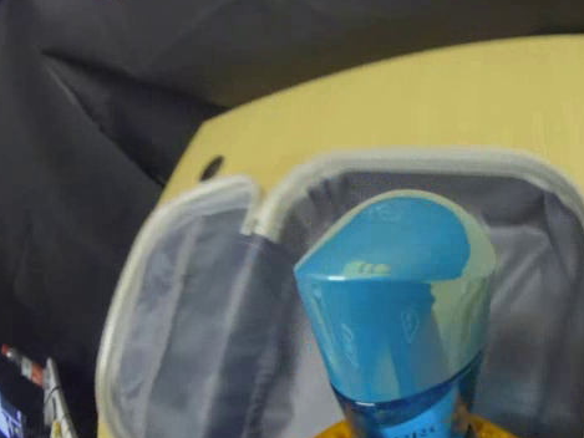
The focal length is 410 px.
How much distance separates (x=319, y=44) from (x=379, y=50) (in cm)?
9.2

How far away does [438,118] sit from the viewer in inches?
14.55

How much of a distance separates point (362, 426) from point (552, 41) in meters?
0.49

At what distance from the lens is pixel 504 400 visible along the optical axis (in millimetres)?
179

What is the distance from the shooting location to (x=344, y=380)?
0.08 metres

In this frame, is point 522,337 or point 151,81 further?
point 151,81

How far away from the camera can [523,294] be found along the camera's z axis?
0.21 meters

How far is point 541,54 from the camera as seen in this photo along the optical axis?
0.35 meters

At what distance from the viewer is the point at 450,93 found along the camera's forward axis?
386mm

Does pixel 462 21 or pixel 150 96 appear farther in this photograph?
pixel 150 96

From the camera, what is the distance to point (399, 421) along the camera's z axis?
7.8 centimetres

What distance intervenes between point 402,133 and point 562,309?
26.2 centimetres

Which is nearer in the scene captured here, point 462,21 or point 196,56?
point 462,21

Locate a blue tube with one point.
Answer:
(399, 332)

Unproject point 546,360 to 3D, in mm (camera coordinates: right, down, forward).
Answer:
(139, 93, 174)

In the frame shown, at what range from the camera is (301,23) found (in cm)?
50.5

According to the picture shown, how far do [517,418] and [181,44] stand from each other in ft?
2.46

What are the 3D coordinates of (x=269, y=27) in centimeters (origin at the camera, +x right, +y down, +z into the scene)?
(-5.7, -32.6, 53.7)
